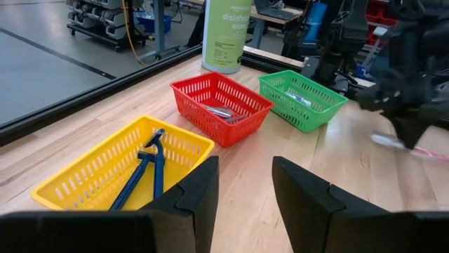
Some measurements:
Is it true that the part of the yellow bin at (83, 188) is anywhere but the right half of the image?

yes

A crop window starts centred on the image; to bring it closer to the blue bin at (145, 21), should it slide left or right?

left

